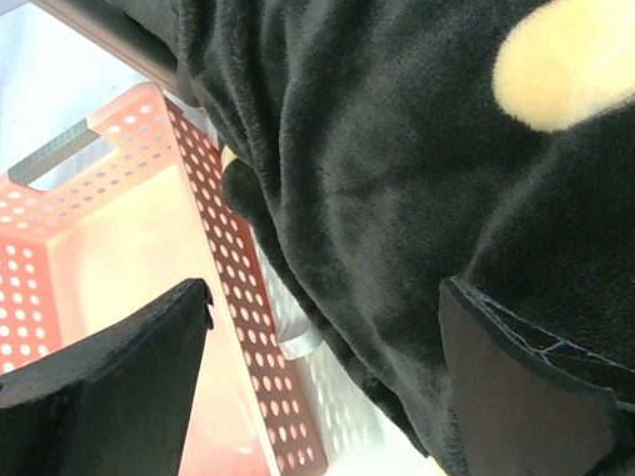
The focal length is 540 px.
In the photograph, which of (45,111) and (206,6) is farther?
(45,111)

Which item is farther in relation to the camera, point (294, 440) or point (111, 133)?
point (111, 133)

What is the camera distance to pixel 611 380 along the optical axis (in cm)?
7.8

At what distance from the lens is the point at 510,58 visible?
0.152 metres

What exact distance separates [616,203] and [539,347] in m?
0.062

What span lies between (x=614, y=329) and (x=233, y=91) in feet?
0.525

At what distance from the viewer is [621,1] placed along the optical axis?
13.5 cm

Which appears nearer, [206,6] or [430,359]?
[430,359]

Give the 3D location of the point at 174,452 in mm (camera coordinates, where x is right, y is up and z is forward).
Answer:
(-31, -47, 120)

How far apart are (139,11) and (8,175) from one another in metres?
0.199

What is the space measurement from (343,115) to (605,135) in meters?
0.092

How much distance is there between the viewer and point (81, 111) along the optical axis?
1.703 ft

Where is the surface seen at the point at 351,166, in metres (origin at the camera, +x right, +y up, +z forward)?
(0.013, 0.026, 0.199)

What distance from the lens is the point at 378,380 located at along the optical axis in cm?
29.7

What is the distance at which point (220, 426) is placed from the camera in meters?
0.380

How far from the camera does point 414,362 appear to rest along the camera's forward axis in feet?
0.695

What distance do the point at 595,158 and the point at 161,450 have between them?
0.404 ft

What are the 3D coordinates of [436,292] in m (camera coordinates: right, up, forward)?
(0.040, -0.018, 0.181)

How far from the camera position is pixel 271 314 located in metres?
0.367

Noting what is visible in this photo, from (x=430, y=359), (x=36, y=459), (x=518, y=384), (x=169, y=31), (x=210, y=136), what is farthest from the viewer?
(x=210, y=136)

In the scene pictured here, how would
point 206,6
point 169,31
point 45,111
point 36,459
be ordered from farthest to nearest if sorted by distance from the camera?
1. point 45,111
2. point 169,31
3. point 206,6
4. point 36,459

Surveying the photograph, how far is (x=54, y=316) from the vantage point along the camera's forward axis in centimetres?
45.9

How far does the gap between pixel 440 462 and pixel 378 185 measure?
0.378 feet
